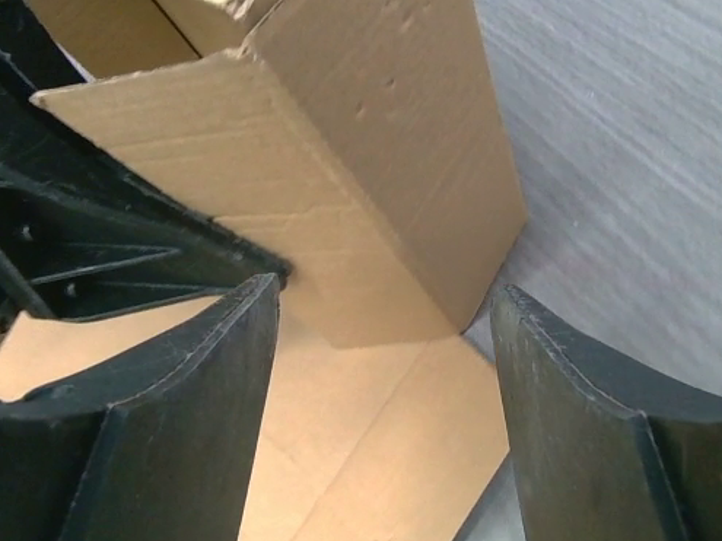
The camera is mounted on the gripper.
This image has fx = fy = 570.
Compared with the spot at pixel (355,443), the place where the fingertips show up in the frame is higher.
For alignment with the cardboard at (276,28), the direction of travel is left.
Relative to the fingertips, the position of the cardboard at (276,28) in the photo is higher.
